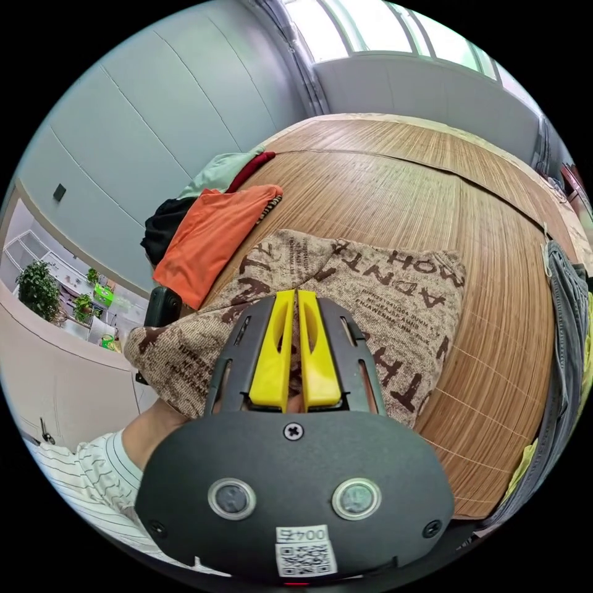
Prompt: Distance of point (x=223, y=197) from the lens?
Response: It's about 49.5 cm away.

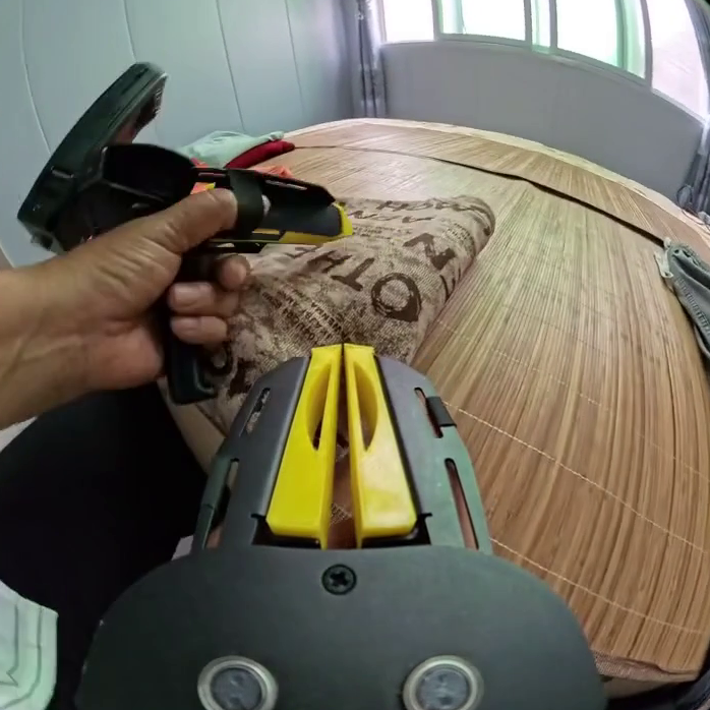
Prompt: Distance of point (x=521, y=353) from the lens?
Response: It's about 22.0 cm away.

